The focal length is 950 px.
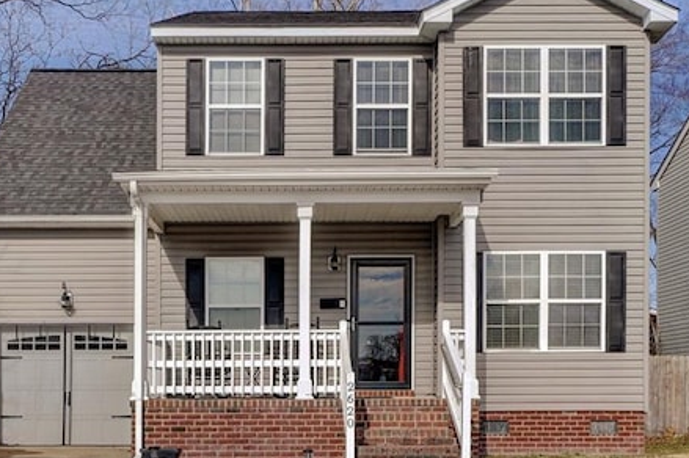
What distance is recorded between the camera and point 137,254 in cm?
1176

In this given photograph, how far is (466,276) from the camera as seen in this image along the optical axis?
38.8 feet

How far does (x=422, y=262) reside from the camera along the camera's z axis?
13801 millimetres

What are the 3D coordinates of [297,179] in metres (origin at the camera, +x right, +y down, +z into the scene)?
(-0.58, -0.61, 11.75)

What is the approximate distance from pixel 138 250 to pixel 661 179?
1455 cm

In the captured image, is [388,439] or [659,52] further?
[659,52]

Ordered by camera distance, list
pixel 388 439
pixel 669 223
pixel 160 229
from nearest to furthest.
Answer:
pixel 388 439 < pixel 160 229 < pixel 669 223

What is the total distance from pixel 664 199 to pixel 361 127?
433 inches

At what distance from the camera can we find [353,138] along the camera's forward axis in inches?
542

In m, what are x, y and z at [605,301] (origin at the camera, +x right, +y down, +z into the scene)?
(3.55, 1.00, 13.10)

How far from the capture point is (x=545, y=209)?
13246mm

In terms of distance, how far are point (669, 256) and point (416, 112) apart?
34.2 ft

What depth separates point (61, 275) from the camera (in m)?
14.9

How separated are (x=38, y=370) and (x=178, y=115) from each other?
15.9 feet

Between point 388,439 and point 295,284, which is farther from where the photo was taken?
point 295,284

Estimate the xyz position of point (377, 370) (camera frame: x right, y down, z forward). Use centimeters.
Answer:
(47, 204, 1370)

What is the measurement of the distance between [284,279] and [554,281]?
3803 millimetres

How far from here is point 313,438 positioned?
37.1ft

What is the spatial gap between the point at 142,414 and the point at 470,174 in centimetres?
496

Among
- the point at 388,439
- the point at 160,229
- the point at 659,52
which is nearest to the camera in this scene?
the point at 388,439

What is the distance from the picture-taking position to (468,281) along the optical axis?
38.8 ft

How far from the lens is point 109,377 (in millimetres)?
15162

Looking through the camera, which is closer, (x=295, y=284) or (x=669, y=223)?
(x=295, y=284)
